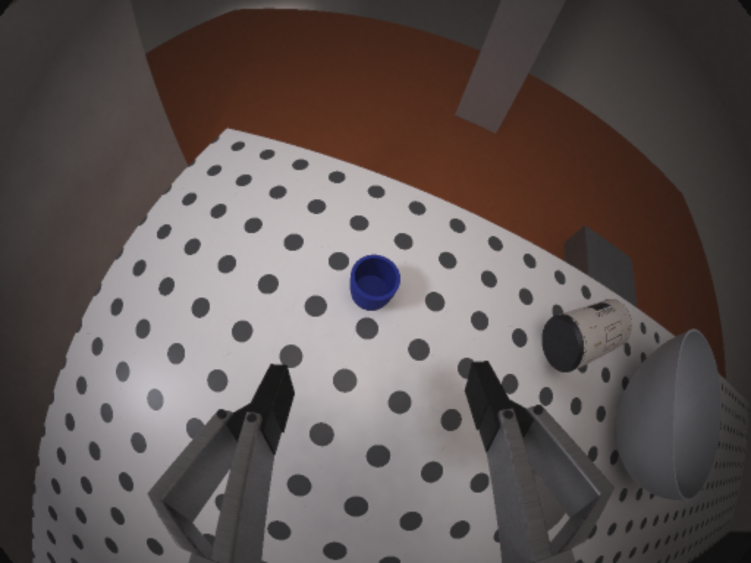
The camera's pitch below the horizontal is 65°.
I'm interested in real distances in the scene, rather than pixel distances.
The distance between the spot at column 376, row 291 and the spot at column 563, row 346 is 0.213 meters.
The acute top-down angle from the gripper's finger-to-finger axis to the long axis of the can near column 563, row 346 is 10°.
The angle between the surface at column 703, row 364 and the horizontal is 86°.
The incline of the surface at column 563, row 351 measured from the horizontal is 90°.
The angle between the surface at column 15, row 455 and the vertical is 0°.
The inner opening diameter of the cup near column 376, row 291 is 0.039 meters.
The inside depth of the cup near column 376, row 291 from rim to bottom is 0.034 meters.
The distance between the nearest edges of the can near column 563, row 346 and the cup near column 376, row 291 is 0.178 meters.
